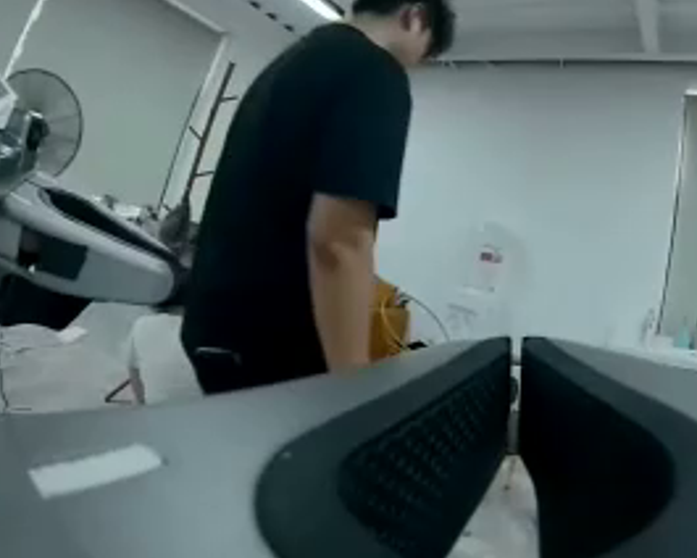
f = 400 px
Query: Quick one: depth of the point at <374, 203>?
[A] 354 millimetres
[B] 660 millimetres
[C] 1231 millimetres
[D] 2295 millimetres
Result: B
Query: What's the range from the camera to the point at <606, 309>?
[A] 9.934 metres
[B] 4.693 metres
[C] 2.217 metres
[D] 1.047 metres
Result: C
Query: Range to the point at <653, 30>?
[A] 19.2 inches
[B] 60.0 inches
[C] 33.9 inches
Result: B
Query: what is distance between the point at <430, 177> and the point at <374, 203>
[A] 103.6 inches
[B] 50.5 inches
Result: A
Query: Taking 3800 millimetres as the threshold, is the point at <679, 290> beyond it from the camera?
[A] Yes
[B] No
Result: B
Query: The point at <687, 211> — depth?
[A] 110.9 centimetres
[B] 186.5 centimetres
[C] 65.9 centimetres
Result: B
